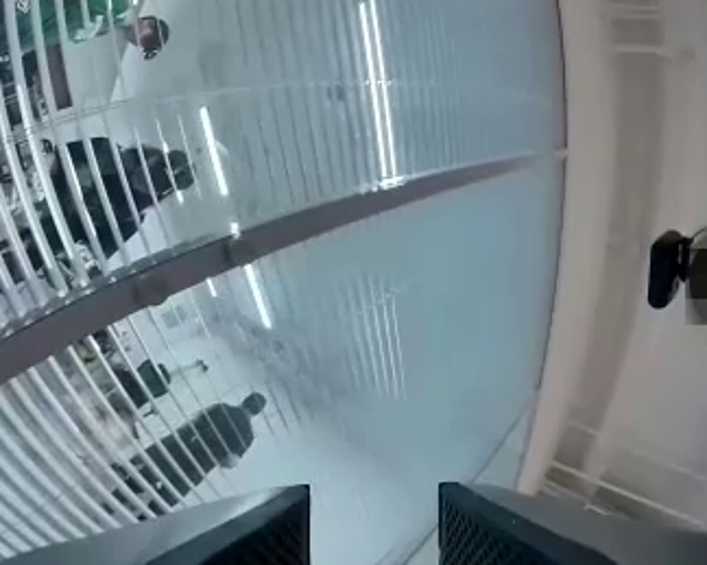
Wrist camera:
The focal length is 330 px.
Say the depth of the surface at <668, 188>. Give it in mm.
1304 millimeters

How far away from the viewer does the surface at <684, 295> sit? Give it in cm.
135.6 centimeters

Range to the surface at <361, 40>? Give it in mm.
388 millimeters

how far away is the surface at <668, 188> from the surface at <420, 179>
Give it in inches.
69.7 inches

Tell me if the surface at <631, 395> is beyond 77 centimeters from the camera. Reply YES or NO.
YES

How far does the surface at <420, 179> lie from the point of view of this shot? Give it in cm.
50.9 centimeters

